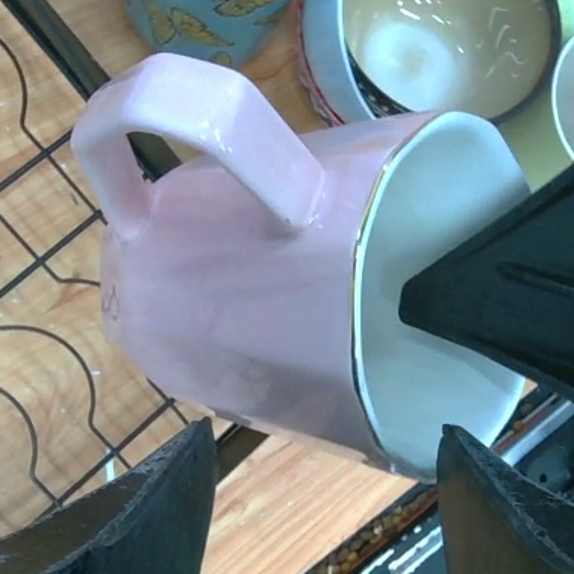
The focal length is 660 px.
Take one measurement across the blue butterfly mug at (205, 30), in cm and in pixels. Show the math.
Actual span ≈ 6.9 cm
Endpoints: (137, 30), (273, 30)
Span in the image = 273 - 137 = 136 px
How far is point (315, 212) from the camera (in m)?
0.124
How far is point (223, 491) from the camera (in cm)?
36.3
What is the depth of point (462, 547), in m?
0.121
